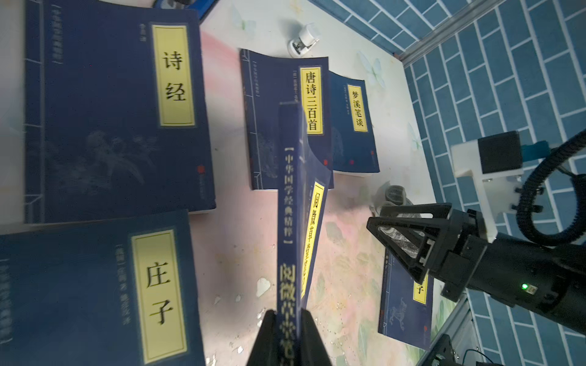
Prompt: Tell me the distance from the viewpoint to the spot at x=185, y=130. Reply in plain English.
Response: The depth is 197 millimetres.

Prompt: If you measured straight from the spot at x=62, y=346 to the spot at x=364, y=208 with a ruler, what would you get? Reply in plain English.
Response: About 394 millimetres.

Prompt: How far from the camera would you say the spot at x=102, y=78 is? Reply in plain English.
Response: Roughly 175 millimetres.

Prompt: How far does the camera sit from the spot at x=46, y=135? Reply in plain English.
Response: It's roughly 152 millimetres from the lens.

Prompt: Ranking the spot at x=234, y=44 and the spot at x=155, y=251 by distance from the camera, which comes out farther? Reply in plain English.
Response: The more distant is the spot at x=234, y=44.

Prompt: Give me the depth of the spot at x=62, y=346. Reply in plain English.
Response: Close to 131 millimetres.

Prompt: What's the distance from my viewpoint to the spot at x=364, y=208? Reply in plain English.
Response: Estimated at 387 millimetres.

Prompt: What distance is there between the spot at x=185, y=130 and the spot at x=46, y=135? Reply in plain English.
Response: Straight line: 94 millimetres.

